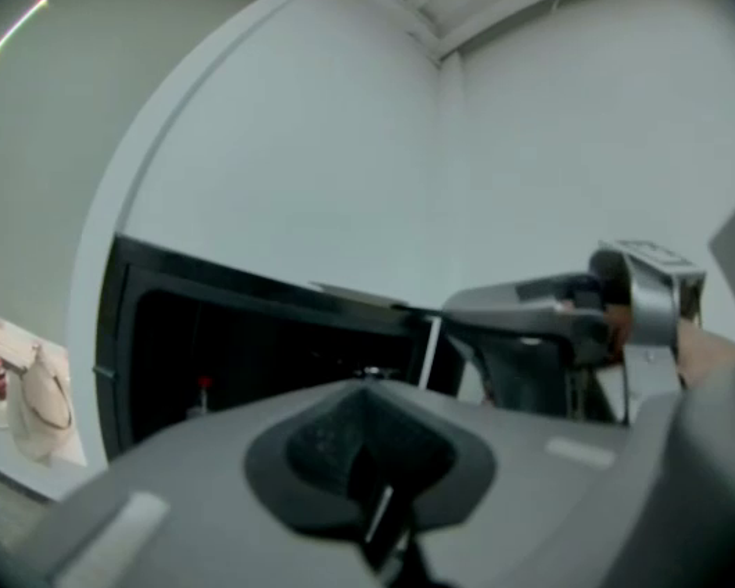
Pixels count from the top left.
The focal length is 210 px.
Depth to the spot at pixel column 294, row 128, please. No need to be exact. About 20 inches
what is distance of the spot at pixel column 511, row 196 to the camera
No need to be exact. About 23 inches
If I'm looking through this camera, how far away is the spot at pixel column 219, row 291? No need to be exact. About 6 inches
